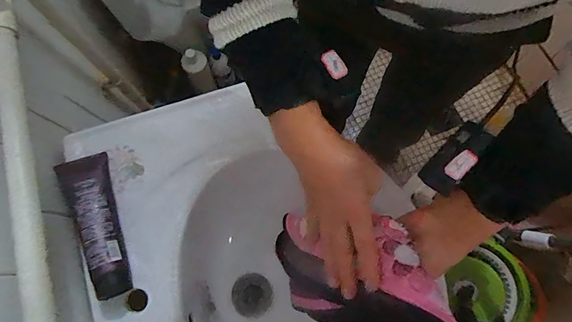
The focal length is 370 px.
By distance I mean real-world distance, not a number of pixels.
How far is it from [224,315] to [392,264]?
1.045ft

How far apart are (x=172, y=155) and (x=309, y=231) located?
242mm

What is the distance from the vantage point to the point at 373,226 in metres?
0.365

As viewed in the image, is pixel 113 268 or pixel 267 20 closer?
pixel 267 20

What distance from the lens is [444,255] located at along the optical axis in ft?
1.207

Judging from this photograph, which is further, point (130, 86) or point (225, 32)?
point (130, 86)

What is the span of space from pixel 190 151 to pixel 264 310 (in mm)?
276

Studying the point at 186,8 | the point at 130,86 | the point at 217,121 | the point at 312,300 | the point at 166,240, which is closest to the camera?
the point at 312,300

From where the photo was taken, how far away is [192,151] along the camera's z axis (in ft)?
1.765

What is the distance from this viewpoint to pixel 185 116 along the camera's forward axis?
21.59 inches

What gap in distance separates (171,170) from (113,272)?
155mm

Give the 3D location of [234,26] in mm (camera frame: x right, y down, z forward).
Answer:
(-45, -116, 316)

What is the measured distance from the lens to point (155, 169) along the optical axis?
1.723 ft

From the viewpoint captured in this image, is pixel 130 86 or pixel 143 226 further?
pixel 130 86

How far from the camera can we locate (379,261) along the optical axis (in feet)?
1.166

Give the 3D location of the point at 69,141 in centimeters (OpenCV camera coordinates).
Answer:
(-30.8, -2.8, 52.1)

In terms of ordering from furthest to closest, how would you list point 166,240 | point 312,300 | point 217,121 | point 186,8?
point 186,8 → point 217,121 → point 166,240 → point 312,300

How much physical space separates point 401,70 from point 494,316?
0.705 m

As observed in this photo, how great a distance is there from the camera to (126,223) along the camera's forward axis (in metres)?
0.494

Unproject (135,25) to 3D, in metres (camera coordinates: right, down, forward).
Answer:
(-0.361, -0.325, 0.880)

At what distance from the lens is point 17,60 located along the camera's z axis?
1.355 feet

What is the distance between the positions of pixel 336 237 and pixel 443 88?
0.851ft

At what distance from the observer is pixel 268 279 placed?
1.999ft
